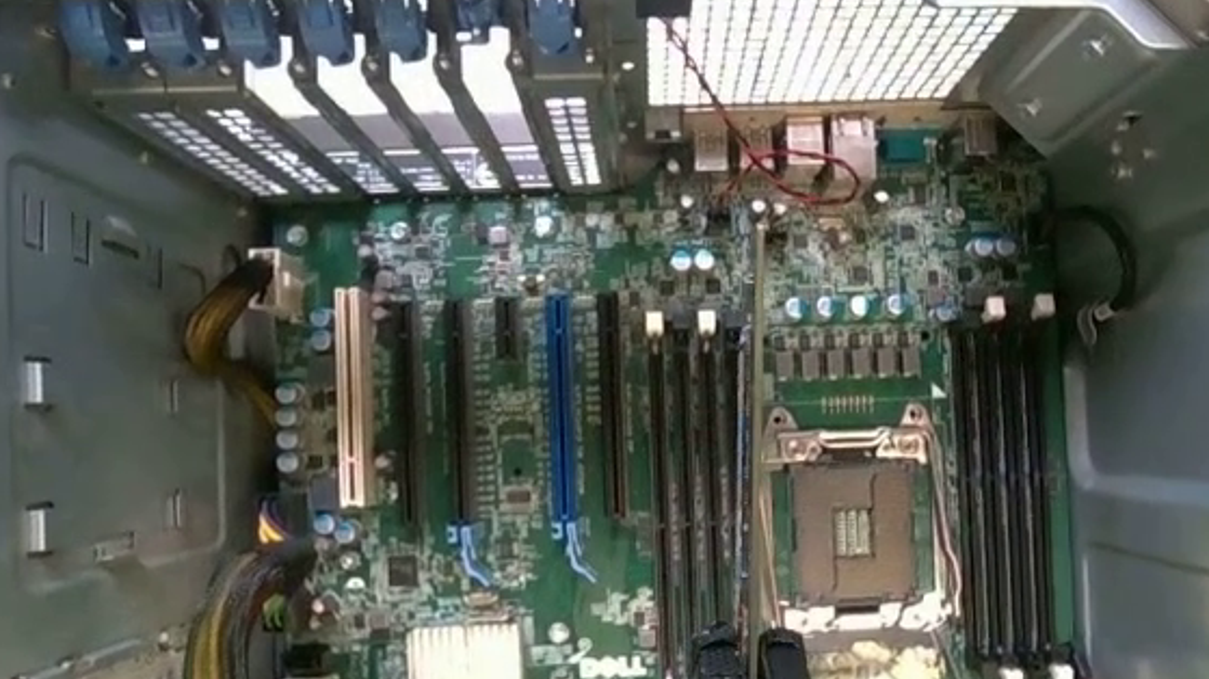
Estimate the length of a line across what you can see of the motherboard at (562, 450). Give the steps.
True size ≈ 31.7 cm
Endpoints: (276, 456), (1061, 440)
Apparent size = √((1061 − 276)² + (456 − 440)²) = 785 px
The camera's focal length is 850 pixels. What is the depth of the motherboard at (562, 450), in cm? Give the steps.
Distance from the camera = focal length × true size ÷ apparent size = 850 × 31.7 ÷ 785 = 34.3 cm
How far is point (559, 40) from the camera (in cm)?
23.0
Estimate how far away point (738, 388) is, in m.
0.345
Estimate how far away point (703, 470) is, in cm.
34.4
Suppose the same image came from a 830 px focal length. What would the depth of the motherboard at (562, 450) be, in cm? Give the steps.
Distance from the camera = focal length × true size ÷ apparent size = 830 × 31.7 ÷ 785 = 33.5 cm
